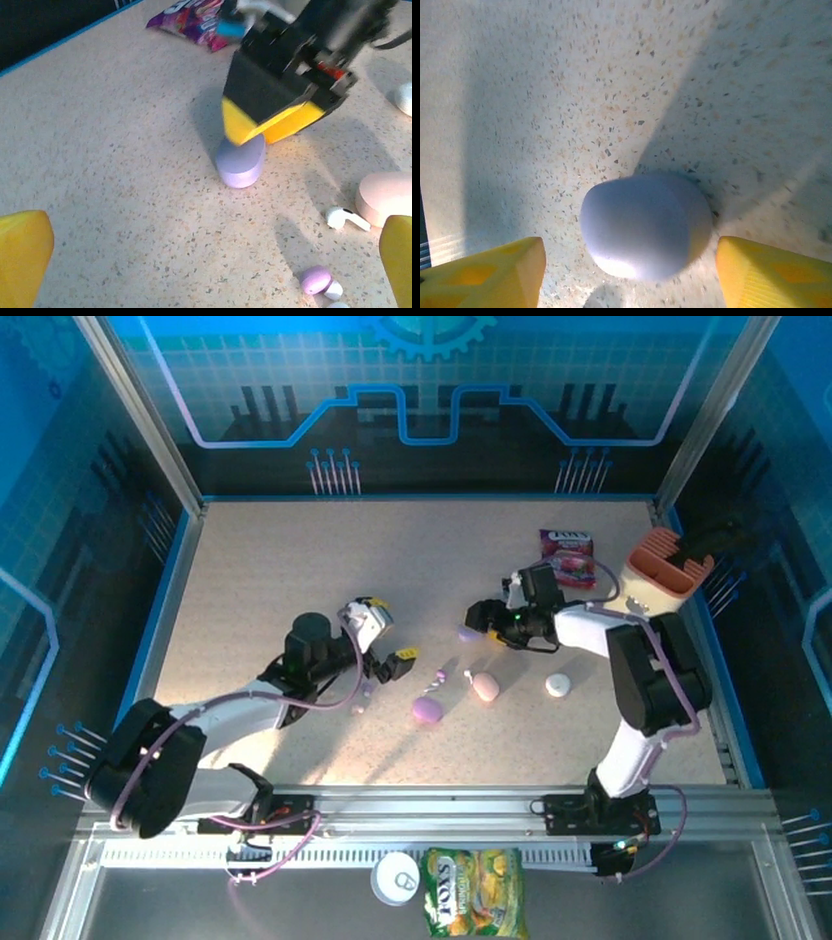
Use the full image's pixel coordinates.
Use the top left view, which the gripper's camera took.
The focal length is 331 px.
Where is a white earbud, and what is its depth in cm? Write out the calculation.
Pixel: (345, 216)
Endpoints: (325, 217), (364, 219)
Size in the image = √((364 − 325)² + (219 − 217)²) = 39 px
Actual size ≈ 2.8 cm
Distance = focal length × actual size / size in the image = 331 × 2.8 / 39 = 23.8 cm
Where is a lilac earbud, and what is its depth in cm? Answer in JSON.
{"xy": [316, 279], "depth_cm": 21.5}
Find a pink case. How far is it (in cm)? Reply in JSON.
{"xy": [399, 198], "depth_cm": 24.2}
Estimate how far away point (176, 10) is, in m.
0.52
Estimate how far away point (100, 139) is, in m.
0.36
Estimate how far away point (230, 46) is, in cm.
48.6
